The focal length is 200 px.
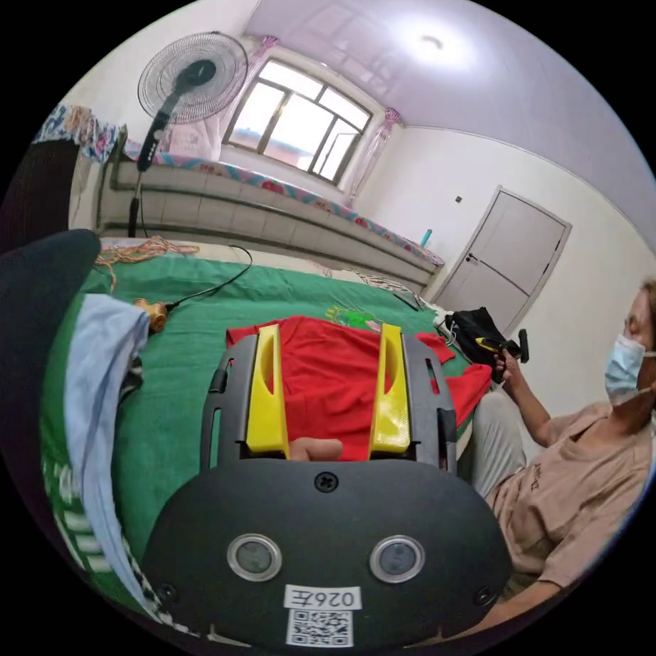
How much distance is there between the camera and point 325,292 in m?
0.677

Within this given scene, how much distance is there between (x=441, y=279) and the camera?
2.450 m

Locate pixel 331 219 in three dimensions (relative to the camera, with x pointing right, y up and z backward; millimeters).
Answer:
(21, 778, -1318)

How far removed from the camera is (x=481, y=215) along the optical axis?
1.917 metres

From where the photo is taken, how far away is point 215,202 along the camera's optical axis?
898mm

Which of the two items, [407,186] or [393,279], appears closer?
[393,279]

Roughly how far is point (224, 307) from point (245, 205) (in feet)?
3.027

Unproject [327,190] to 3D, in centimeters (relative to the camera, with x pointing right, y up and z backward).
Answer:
(-1.5, 236.8, -298.1)

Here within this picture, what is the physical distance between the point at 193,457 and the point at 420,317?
3.313ft

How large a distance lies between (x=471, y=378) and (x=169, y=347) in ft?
2.640

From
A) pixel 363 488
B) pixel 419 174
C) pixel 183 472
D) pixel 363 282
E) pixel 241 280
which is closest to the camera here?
pixel 363 488

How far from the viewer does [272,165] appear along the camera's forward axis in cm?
230.5

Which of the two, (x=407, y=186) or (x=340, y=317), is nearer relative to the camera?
(x=340, y=317)

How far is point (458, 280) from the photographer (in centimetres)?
227.0

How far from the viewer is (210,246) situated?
0.648m

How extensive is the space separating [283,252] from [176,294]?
3.437 feet

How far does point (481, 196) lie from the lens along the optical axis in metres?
1.862

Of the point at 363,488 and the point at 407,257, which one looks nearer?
the point at 363,488

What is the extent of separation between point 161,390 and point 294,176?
11.173ft

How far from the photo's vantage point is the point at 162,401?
202mm

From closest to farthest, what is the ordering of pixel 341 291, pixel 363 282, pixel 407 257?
pixel 341 291 < pixel 363 282 < pixel 407 257

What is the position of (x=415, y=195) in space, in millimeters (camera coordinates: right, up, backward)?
(1402, 2135, -2621)

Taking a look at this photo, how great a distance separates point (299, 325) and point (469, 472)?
61.7 centimetres
